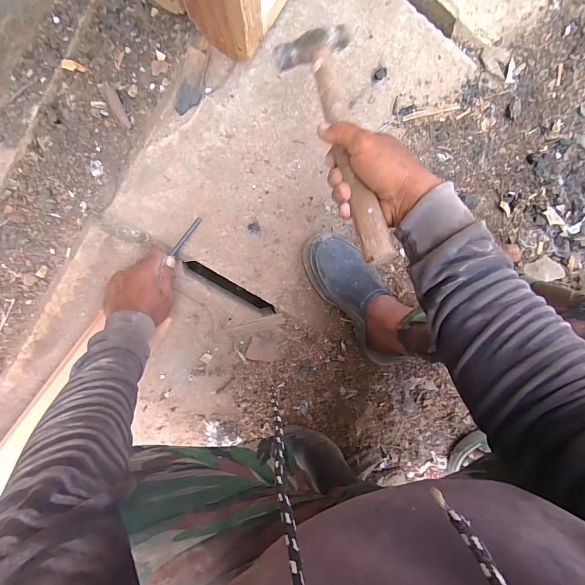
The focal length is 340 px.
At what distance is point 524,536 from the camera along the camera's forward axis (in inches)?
7.36

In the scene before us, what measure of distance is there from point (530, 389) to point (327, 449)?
0.444 metres

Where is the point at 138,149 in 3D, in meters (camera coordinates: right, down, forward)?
(-0.257, -0.239, 0.569)

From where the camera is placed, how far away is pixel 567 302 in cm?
38.0

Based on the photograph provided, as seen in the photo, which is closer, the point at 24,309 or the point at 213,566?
the point at 213,566

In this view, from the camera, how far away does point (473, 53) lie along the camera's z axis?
623 millimetres

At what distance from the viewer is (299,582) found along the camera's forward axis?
180 millimetres

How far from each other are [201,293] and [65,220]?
0.850 ft

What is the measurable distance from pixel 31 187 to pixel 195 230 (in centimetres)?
27.4

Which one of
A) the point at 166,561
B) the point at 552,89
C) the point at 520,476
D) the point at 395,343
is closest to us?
the point at 520,476

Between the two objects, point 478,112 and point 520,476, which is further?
point 478,112

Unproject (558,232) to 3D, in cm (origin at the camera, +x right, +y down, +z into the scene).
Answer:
(52.2, -11.8, 66.9)

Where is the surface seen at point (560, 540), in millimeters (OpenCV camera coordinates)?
(145, 134, 185)

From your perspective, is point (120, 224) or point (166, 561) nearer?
point (166, 561)

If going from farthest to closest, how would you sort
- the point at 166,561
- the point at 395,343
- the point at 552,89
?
1. the point at 552,89
2. the point at 395,343
3. the point at 166,561

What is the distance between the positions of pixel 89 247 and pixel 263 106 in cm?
38.1

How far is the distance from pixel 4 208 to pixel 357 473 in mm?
788

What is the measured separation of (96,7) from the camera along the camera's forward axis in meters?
0.527

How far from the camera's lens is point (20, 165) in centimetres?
55.8

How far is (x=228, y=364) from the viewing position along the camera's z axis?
0.662m

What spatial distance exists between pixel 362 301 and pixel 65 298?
20.14 inches

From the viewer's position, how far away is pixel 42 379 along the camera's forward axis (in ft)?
1.988

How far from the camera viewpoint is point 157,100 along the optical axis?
0.568 m
